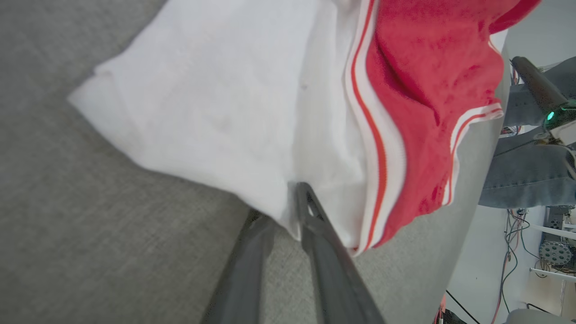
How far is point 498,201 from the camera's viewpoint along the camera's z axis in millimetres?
627

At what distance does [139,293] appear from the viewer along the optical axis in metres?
0.075

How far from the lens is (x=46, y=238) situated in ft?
0.213

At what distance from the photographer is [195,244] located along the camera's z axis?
0.084 m

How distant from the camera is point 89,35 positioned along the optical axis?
0.239 ft

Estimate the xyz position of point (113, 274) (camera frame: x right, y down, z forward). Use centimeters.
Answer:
(-5.9, 4.2, 7.2)

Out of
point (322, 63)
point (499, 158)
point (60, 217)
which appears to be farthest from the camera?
point (499, 158)

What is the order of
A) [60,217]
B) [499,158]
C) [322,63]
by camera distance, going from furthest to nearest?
[499,158]
[322,63]
[60,217]

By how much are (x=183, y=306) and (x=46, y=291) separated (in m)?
0.043

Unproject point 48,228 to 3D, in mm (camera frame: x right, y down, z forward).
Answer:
(-75, 24, 65)

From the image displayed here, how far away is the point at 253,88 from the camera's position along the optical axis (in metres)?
0.089

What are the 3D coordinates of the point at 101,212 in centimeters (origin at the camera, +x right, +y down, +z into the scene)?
(-6.2, 2.0, 7.2)

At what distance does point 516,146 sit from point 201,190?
81.4 centimetres

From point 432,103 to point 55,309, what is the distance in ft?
0.672

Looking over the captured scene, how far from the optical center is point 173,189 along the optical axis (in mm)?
81

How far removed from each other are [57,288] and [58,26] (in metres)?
0.086

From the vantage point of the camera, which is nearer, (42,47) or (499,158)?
(42,47)

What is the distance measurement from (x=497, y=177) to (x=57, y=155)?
0.862 metres

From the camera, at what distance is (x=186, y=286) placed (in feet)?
0.269

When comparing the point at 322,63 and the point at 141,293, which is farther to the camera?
the point at 322,63

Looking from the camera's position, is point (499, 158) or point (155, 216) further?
point (499, 158)

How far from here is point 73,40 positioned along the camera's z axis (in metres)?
0.071
